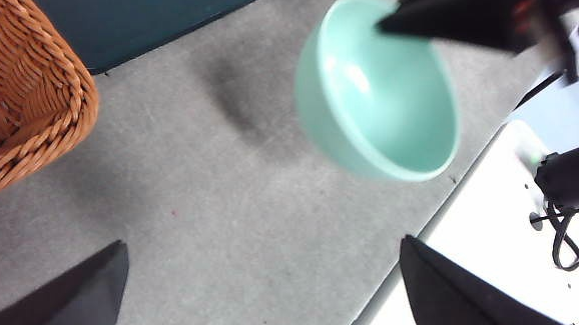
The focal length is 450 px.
- left or right of the jaws: the basket at (x=19, y=100)
Options: left | right
- left
- After going 3 inches forward, am I still short of the basket at (x=19, y=100)?
Options: No | Yes
- Yes
